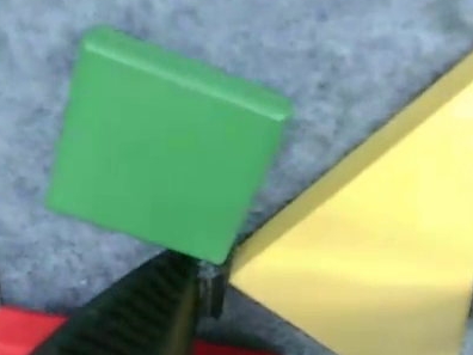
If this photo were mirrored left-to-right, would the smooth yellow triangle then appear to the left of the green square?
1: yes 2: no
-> 1
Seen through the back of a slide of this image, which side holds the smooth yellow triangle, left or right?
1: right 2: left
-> 2
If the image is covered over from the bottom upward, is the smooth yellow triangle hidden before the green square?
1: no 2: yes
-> 2
